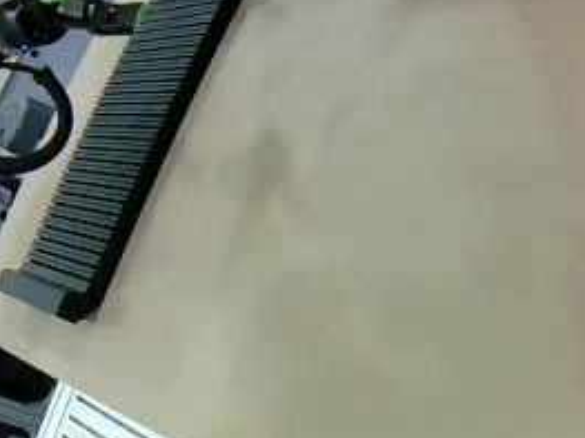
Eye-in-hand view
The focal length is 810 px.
Of the two, the spot at pixel [43, 281] and the spot at pixel [457, 154], the farther is the spot at pixel [43, 281].
Between the spot at pixel [374, 121] and the spot at pixel [274, 58], the one that lies farther from the camera is the spot at pixel [274, 58].
Going straight from the spot at pixel [105, 332] to the spot at pixel [147, 323] covers 72 millimeters.
The estimated depth of the spot at pixel [105, 332] from the camera is 851 millimeters.
A straight line from the spot at pixel [43, 281] to the spot at pixel [457, 154] would be 514 millimeters long.
The distance from the camera to the spot at pixel [119, 232] is 884 millimeters.
Looking through the camera, the spot at pixel [147, 323] is about 808 millimeters away.
